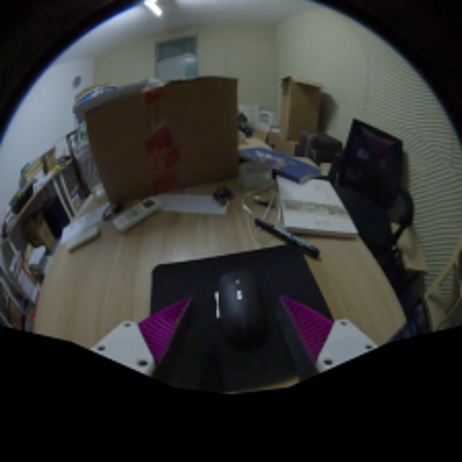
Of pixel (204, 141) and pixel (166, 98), pixel (166, 98) is higher.
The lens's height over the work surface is 24.3 cm.
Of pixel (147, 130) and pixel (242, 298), pixel (147, 130) is higher.
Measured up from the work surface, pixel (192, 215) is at 0.0 cm.
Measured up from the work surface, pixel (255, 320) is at 4.1 cm.
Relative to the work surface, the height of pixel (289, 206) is 1.9 cm.
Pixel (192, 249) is 0.0 cm above the work surface.
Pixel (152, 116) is 22.3 cm above the work surface.
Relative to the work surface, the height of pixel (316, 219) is 1.8 cm.
